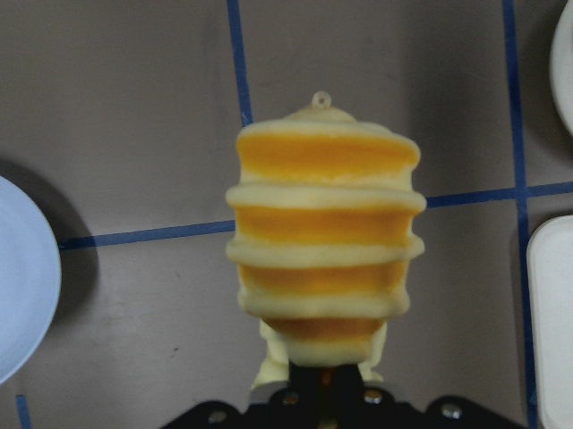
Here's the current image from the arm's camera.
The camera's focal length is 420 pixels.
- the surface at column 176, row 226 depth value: 15 inches
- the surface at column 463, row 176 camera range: 15 inches
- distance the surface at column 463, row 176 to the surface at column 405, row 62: 5 inches
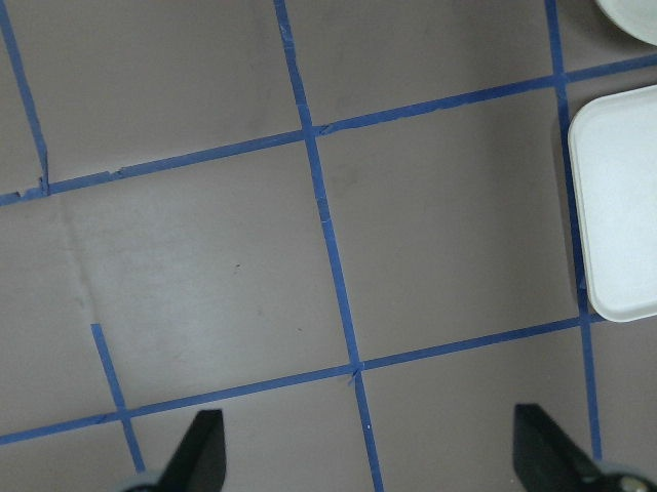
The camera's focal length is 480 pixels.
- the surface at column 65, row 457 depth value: 20 inches
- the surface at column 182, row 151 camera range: 18 inches
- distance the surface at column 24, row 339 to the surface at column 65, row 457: 5 inches
